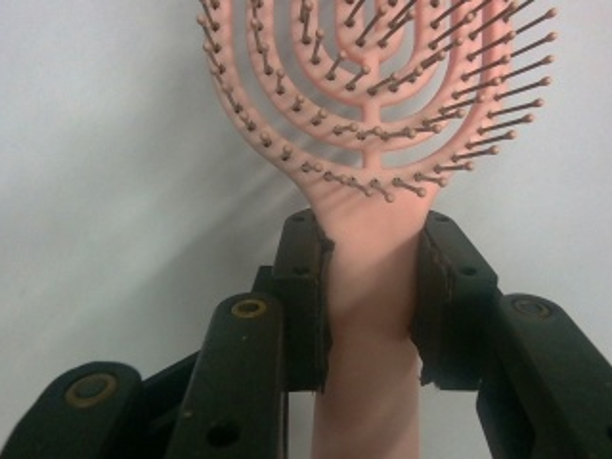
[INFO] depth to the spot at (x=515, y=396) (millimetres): 60
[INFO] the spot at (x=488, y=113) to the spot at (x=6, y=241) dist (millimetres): 158
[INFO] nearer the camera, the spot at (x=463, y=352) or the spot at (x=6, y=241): spot at (x=463, y=352)
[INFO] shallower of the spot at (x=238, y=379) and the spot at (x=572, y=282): spot at (x=238, y=379)
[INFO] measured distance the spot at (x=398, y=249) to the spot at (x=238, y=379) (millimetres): 47
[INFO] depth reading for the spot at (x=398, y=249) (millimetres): 89
